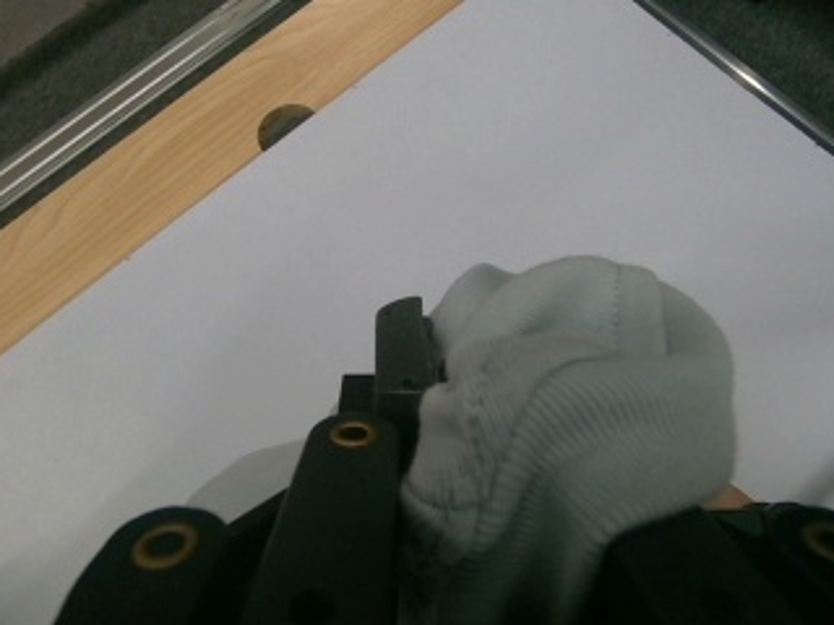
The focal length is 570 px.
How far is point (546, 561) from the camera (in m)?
0.068
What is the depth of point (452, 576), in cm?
7.1
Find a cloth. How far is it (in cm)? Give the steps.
Pixel: (574, 446)
Endpoints: (420, 441), (733, 441)
Span in pixels = 733 - 420 = 313 px
Real span ~ 3.9 cm
Distance = focal length * real span / span in pixels = 570 * 3.9 / 313 = 7.1 cm
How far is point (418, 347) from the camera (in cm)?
10.0
